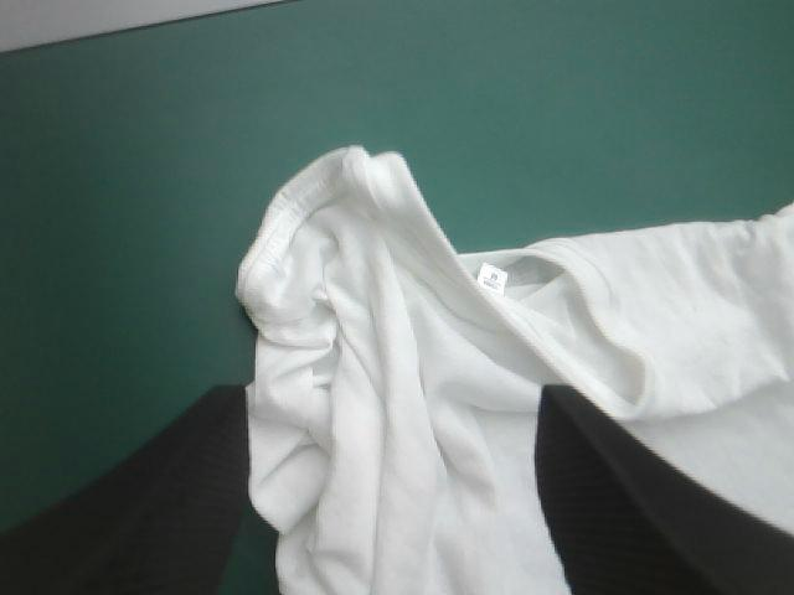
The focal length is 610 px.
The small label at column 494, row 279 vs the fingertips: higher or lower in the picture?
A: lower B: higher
B
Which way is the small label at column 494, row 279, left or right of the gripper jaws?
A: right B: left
A
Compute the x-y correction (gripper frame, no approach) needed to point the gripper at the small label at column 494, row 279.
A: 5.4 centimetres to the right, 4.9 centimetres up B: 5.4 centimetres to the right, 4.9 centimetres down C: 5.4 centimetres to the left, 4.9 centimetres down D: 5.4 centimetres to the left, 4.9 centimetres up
B
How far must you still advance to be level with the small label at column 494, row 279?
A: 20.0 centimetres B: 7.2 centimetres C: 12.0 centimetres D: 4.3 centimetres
A
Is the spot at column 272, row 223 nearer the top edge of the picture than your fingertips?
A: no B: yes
B
